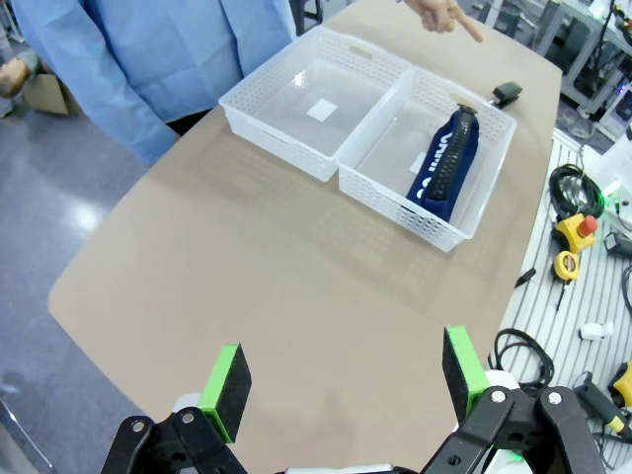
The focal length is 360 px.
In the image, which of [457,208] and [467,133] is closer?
[467,133]

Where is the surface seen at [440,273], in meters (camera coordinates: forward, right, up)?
(0.501, 0.178, -0.044)

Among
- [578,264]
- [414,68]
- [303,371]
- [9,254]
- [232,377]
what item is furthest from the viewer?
[9,254]

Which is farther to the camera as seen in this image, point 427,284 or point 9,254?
point 9,254

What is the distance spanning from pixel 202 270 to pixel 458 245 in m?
0.38

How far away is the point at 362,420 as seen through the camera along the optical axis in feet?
1.34

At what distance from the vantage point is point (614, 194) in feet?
2.26

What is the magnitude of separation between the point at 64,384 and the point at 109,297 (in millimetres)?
1193

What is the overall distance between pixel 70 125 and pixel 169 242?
197.9cm

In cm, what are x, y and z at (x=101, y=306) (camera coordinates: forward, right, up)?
(44.6, -31.4, -9.2)

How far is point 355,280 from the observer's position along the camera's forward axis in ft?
1.60

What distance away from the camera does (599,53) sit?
142.7 cm

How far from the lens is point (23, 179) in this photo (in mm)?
1600

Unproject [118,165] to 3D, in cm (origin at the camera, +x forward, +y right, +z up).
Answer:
(164.1, -104.8, 40.5)

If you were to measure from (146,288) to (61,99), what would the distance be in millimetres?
1996

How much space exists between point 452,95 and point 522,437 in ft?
2.05

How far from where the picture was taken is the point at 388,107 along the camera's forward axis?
1.853 ft

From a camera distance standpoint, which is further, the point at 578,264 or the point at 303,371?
the point at 578,264

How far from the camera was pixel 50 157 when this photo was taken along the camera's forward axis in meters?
1.67

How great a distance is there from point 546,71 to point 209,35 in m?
0.86

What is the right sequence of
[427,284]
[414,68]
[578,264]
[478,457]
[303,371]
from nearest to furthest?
1. [478,457]
2. [303,371]
3. [427,284]
4. [414,68]
5. [578,264]

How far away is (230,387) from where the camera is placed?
11.5 centimetres

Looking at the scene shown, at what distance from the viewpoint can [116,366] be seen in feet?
1.36
